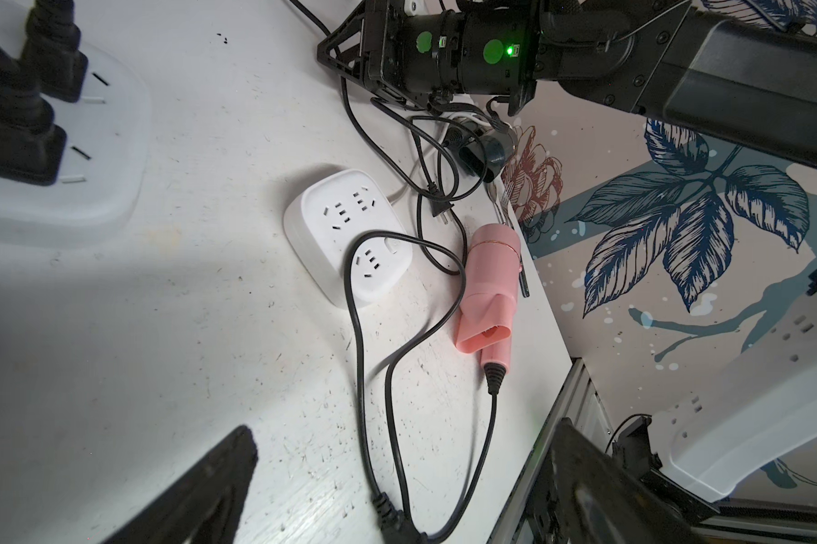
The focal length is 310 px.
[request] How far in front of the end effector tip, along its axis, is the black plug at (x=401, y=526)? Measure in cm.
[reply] 4.7 cm.
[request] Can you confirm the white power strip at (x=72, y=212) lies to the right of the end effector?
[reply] no
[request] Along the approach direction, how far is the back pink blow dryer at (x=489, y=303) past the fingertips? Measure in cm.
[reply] Still 21.1 cm.
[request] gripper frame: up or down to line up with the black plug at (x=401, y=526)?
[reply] In the gripper's frame, pointing straight at the black plug at (x=401, y=526) requires the gripper to move down.
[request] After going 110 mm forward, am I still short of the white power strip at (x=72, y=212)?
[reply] no
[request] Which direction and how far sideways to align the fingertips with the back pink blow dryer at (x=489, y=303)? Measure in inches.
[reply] 3.7 in right to line up with the back pink blow dryer at (x=489, y=303).
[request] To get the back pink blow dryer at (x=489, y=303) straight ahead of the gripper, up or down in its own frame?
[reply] For pointing at the back pink blow dryer at (x=489, y=303), the required vertical shift in gripper coordinates is down.
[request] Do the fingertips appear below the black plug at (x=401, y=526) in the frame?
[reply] No.
